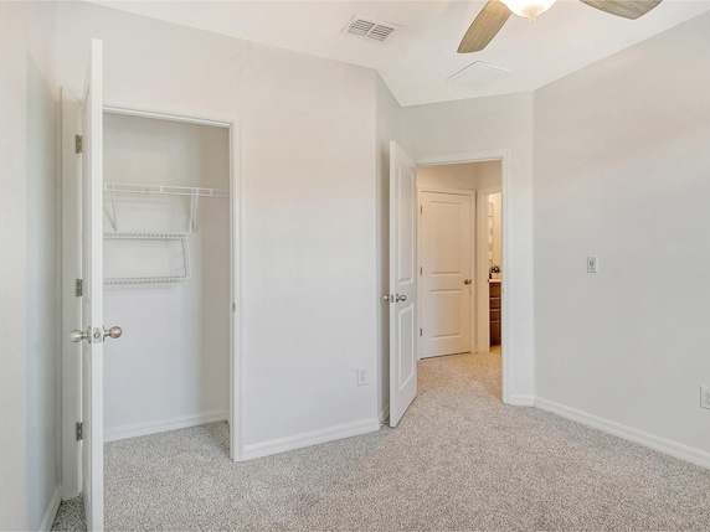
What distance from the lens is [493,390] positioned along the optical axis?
11.2 ft

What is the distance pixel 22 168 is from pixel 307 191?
1355mm

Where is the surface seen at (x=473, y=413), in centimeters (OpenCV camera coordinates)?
(89, 111, 292)

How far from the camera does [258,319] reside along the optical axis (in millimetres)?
2346

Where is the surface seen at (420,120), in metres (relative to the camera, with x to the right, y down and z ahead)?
(0.55, -1.22, 3.30)

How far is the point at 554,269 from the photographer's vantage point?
9.59 ft

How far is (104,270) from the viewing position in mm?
2566

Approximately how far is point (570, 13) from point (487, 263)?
9.97 feet

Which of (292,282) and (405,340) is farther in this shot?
(405,340)

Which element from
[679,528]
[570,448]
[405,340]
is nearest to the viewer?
[679,528]

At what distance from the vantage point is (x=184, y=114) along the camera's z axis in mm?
2167

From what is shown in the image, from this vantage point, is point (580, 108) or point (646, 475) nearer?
point (646, 475)

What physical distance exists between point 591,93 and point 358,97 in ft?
5.28

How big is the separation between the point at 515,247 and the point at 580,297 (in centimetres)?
59

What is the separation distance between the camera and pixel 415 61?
2.58m

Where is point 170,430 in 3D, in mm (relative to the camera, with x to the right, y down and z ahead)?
(-1241, 1115, 2706)

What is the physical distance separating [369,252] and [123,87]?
1.64m

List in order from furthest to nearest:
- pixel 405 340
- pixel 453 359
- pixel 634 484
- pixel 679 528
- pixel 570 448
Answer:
pixel 453 359, pixel 405 340, pixel 570 448, pixel 634 484, pixel 679 528

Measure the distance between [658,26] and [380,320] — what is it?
2434 millimetres

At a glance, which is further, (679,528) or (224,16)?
(224,16)

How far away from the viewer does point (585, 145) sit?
2.71m

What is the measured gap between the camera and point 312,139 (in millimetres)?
2492

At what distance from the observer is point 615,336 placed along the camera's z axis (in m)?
2.55
